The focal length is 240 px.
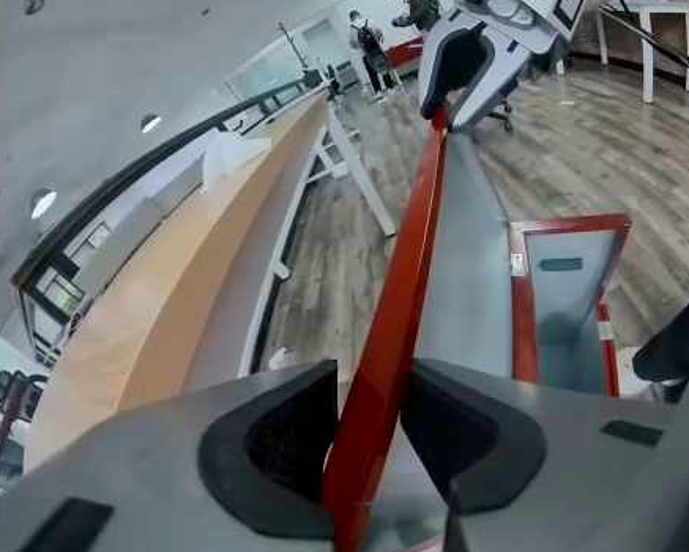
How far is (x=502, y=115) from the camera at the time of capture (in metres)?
1.238

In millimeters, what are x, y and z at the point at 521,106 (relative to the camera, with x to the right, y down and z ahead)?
(1462, -1381, 1364)

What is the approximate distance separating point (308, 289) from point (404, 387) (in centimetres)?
125.4

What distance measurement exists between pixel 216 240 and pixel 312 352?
987 millimetres

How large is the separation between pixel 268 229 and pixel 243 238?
0.199 ft

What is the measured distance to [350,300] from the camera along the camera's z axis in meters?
1.124

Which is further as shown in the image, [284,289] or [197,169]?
[284,289]

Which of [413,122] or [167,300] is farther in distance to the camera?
[413,122]

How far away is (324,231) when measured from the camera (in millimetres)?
1625

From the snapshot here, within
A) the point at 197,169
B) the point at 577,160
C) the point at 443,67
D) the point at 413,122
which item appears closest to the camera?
the point at 443,67

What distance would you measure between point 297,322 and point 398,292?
45.74 inches

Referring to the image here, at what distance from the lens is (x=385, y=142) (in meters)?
2.141

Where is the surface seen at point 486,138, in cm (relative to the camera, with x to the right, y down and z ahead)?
(100.4, -96.5, 134.1)

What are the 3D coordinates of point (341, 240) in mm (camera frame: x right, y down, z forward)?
(-21, -218, 1456)

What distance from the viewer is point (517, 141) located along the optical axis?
1.154m

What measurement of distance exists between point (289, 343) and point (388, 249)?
2.227ft

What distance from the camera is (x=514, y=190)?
0.973 m

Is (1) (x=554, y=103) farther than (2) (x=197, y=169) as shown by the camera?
Yes

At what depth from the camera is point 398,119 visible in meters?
2.462

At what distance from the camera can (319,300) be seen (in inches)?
48.59

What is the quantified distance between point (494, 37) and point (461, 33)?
0.116ft

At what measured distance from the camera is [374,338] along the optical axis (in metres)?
0.107

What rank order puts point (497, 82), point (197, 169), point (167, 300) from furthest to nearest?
point (197, 169), point (497, 82), point (167, 300)
